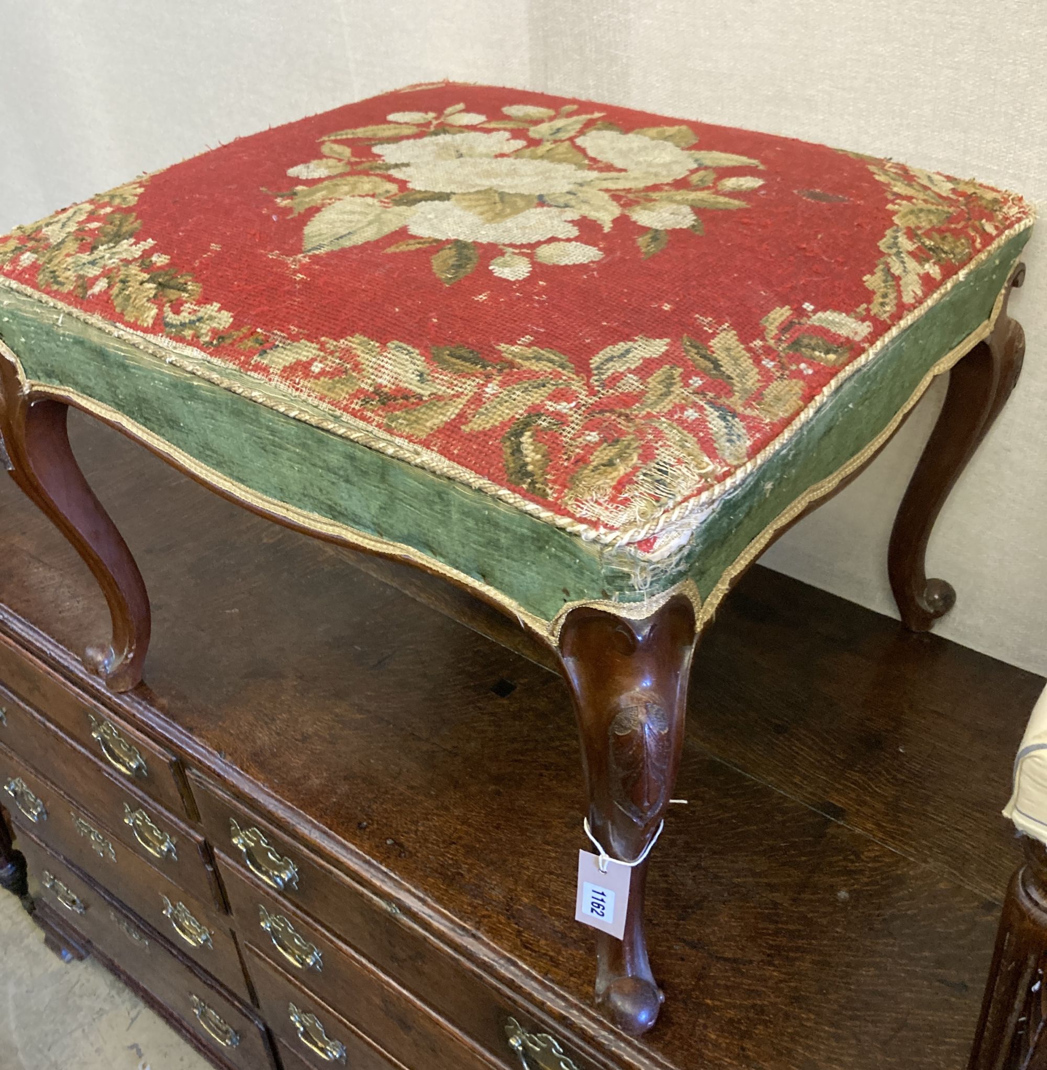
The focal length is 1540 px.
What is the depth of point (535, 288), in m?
1.000
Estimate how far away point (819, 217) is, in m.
1.082
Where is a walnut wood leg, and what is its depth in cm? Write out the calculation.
Pixel: (627, 764)
Edges: (627, 620), (627, 1031)
Apparent size = 1031 − 620 = 411 px
True size ≈ 25.0 cm
Depth = focal length × true size ÷ apparent size = 1540 × 25.0 ÷ 411 = 93.7 cm
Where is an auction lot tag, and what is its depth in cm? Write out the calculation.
Pixel: (602, 894)
Edges: (596, 855), (615, 938)
Apparent size = √((615 − 596)² + (938 − 855)²) = 85 px
True size ≈ 5.7 cm
Depth = focal length × true size ÷ apparent size = 1540 × 5.7 ÷ 85 = 103.3 cm
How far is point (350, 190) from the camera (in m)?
1.162
